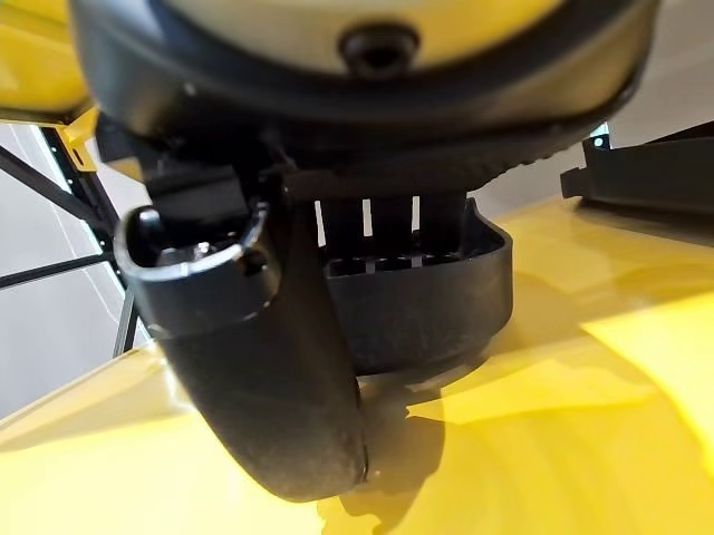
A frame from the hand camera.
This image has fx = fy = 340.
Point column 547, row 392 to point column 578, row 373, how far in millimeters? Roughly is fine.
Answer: Roughly 13 millimeters.
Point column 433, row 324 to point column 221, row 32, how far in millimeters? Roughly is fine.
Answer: Roughly 88 millimeters.
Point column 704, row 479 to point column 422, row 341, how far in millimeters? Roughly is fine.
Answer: Roughly 66 millimeters.
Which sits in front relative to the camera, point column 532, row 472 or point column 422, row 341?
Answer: Point column 532, row 472.
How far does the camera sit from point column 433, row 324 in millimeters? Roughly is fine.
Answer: Roughly 105 millimeters.
